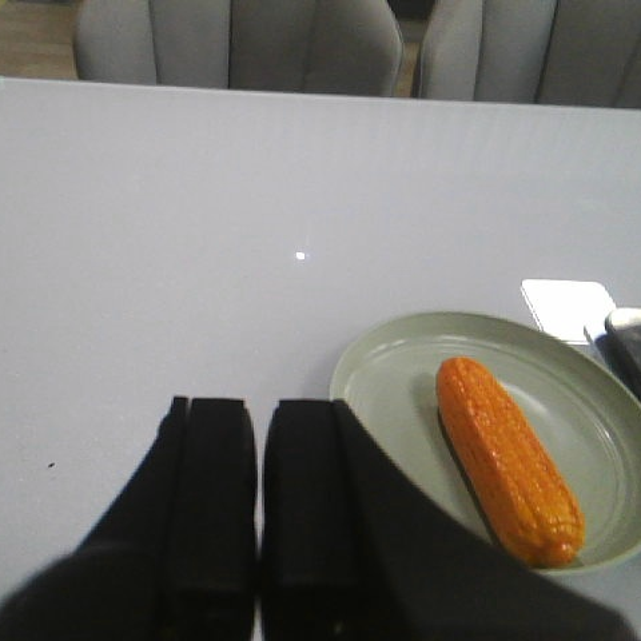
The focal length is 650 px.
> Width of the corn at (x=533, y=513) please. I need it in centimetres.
4.4 centimetres
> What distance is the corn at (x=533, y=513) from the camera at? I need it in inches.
12.9 inches
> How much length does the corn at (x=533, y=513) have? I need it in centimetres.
12.8 centimetres
